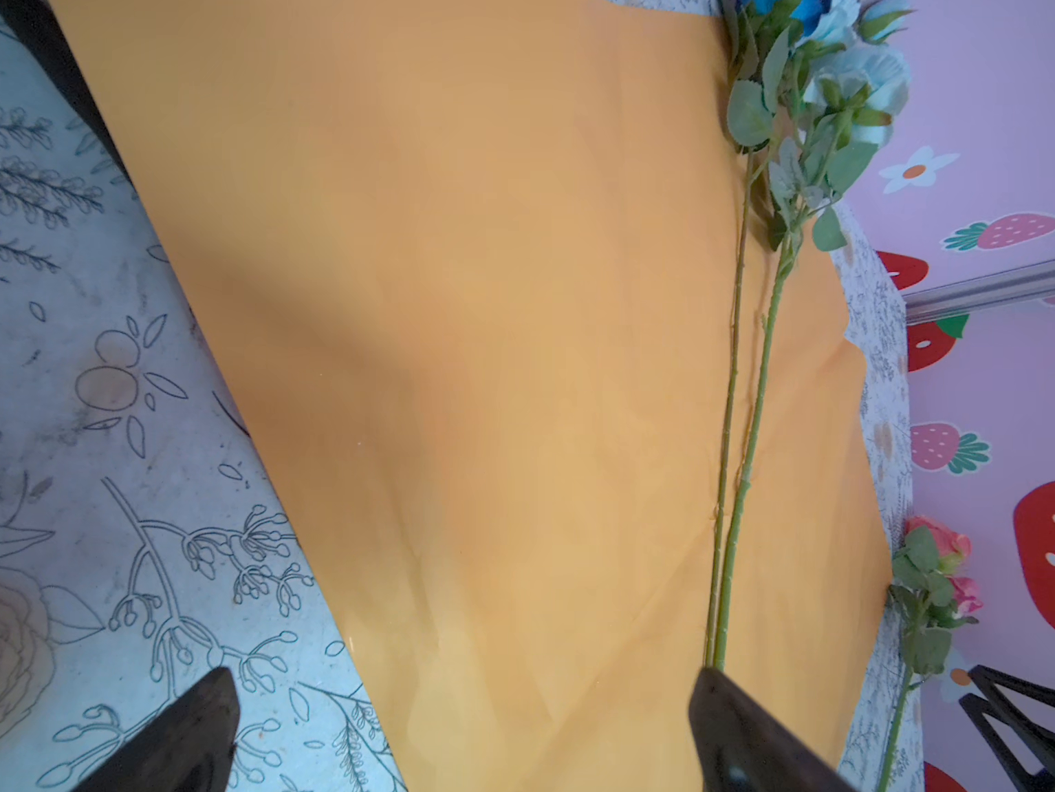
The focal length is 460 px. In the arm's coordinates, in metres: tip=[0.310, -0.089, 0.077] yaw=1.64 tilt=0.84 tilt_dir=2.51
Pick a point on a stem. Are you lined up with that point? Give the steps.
Stem: pixel (796, 233)
Where the gripper would land if lowered vertically: (340, 624)
Error right in the image ≈ 0.344 m
Error up in the image ≈ 0.226 m
Image right, in the arm's axes = (cos(yaw), sin(yaw)) = (cos(1.64), sin(1.64)) = (-0.069, 0.998)
Image up, in the arm's axes = (-sin(yaw), cos(yaw)) = (-0.998, -0.069)
Move = error right × image right + error up × image up = 0.344 × (-0.069, 0.998) + 0.226 × (-0.998, -0.069) = (-0.249, 0.328) m
Target = tip + move = (0.310, -0.089) + (-0.249, 0.328) = (0.061, 0.239) m
Length of the move = √((-0.249)² + 0.328²) = 0.412 m
Lined up (within 0.02 m)? 0.412 ≥ 0.02, so no
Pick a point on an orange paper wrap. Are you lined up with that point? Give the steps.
Orange paper wrap: pixel (438, 182)
Where the gripper would land if lowered vertically: (340, 624)
Error right in the image ≈ 0.032 m
Error up in the image ≈ 0.152 m
Image right, in the arm's axes = (cos(yaw), sin(yaw)) = (cos(1.64), sin(1.64)) = (-0.069, 0.998)
Image up, in the arm's axes = (-sin(yaw), cos(yaw)) = (-0.998, -0.069)
Move = error right × image right + error up × image up = 0.032 × (-0.069, 0.998) + 0.152 × (-0.998, -0.069) = (-0.154, 0.021) m
Target = tip + move = (0.310, -0.089) + (-0.154, 0.021) = (0.156, -0.068) m
Length of the move = √((-0.154)² + 0.021²) = 0.155 m
Lined up (within 0.02 m)? 0.155 ≥ 0.02, so no
